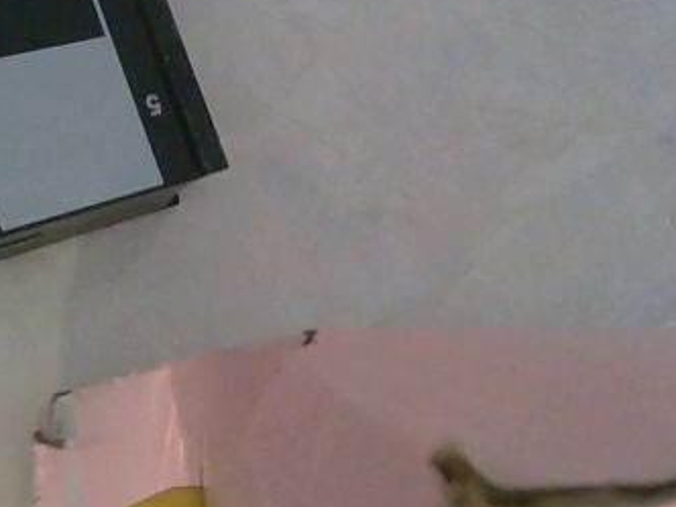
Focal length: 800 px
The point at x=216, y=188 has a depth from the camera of 243 mm.
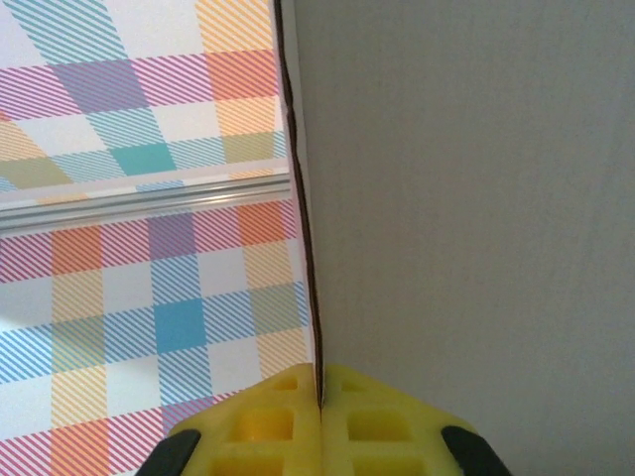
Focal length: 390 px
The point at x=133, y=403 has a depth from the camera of 657 mm.
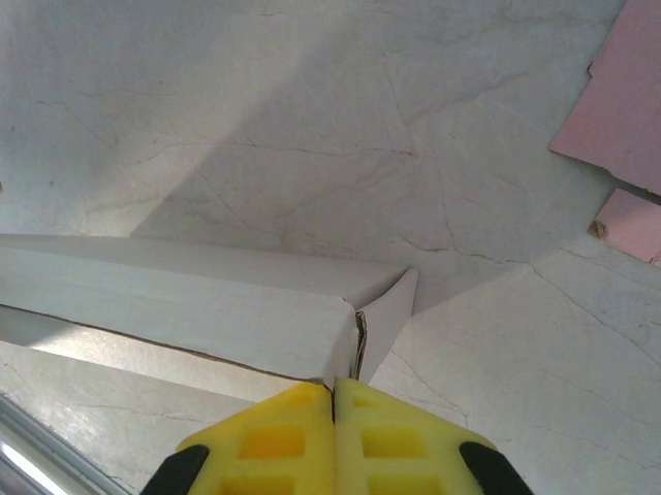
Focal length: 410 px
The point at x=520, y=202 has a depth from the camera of 204 mm.
